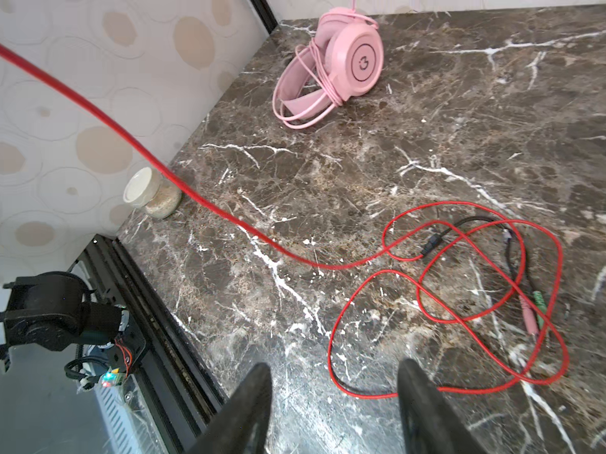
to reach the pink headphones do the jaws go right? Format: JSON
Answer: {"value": true}
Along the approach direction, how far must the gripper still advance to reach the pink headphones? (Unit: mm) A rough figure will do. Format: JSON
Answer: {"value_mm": 426}
